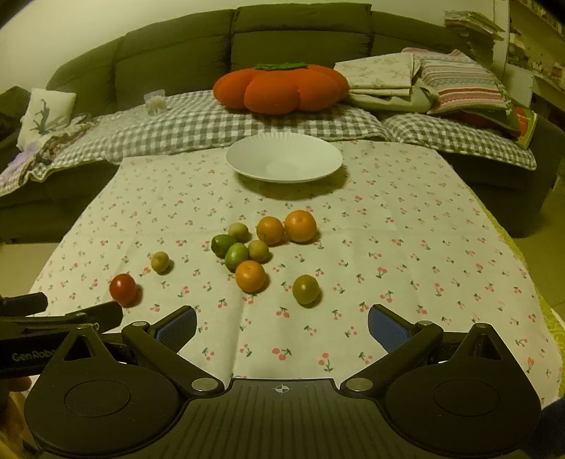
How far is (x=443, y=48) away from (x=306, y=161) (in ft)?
3.369

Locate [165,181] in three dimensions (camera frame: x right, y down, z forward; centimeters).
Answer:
(-24.1, -12.7, 48.7)

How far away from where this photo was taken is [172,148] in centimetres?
57.1

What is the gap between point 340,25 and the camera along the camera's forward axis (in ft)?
2.554

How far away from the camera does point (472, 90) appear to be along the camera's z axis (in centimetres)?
53.8

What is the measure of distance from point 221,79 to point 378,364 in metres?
0.762

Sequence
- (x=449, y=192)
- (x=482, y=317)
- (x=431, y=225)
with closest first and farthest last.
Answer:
(x=482, y=317), (x=431, y=225), (x=449, y=192)

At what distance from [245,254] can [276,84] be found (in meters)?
0.436

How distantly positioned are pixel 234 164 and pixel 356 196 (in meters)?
0.215

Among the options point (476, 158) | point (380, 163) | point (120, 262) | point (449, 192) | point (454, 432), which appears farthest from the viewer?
point (476, 158)

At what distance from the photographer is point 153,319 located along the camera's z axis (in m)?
0.261

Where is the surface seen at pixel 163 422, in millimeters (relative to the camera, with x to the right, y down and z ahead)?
(-25, 36, 41)

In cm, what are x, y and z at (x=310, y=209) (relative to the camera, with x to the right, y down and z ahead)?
(4.1, -5.3, 39.7)

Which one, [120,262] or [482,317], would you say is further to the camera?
[120,262]

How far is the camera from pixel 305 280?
26.8cm

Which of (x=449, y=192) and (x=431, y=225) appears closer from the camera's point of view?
(x=431, y=225)

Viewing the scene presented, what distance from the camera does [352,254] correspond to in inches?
12.73

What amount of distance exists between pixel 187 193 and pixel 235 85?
31.0 centimetres

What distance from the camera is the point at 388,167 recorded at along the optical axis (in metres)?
0.495

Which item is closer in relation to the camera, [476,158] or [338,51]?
[476,158]

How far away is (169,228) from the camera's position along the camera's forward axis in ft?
1.245

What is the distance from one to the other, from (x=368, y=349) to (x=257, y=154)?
40.6 cm

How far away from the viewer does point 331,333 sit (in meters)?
0.245
